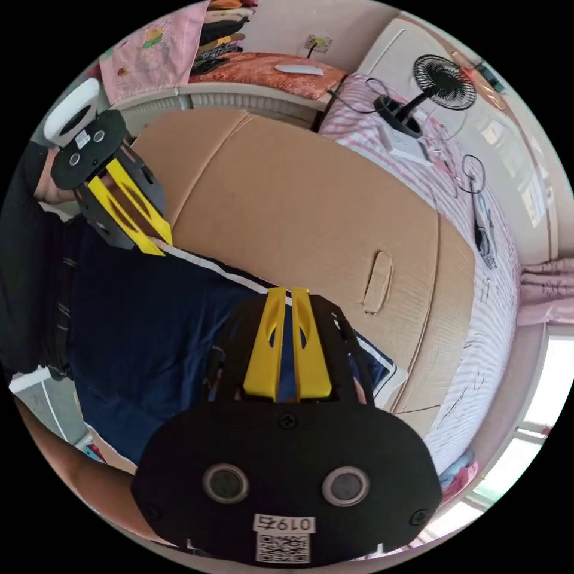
**Question:** Less than 38 centimetres between the lens and the spot at pixel x=163, y=310? True or false?
**Answer:** True

**Question:** How far is the spot at pixel x=163, y=310 away from the spot at pixel x=386, y=354? Round it. Don't use digits.
**Answer:** Thirty-one centimetres

**Question:** I'd like the distance from the camera to the spot at pixel x=348, y=146. Round it. Don't use digits.
**Answer:** Twenty-three centimetres

**Question:** How far is the spot at pixel x=404, y=385 from me, looking through this camera? Round it. Don't use digits.
**Answer:** Twenty-three centimetres

**Question:** which is deeper the spot at pixel x=177, y=221 or the spot at pixel x=232, y=371
**Answer:** The spot at pixel x=177, y=221

**Question:** Which one is deeper in the image, the spot at pixel x=386, y=354 or the spot at pixel x=320, y=433?
**Answer:** The spot at pixel x=386, y=354

